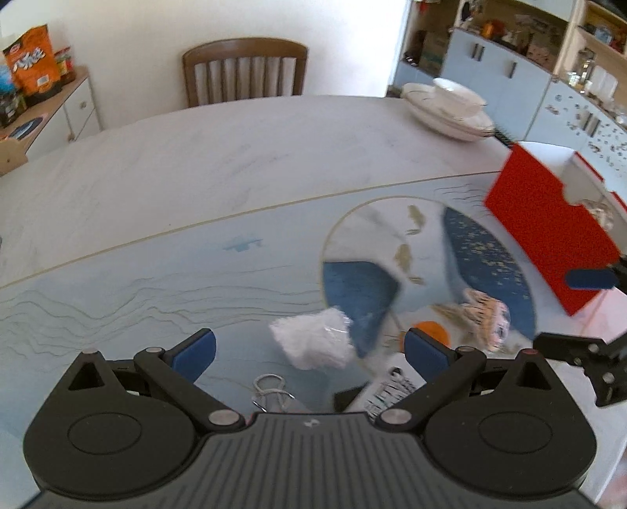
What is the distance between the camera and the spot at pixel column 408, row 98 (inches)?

Its depth is about 18.2 inches.

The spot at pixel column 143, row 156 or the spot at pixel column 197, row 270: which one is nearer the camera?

The spot at pixel column 197, row 270, it seems.

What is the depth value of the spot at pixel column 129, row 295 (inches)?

8.7 inches or so.

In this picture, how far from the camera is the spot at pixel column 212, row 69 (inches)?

Looks like 33.8 inches.

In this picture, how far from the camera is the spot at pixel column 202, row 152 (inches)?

About 14.1 inches from the camera.

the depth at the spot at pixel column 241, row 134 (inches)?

It's roughly 15.4 inches from the lens.

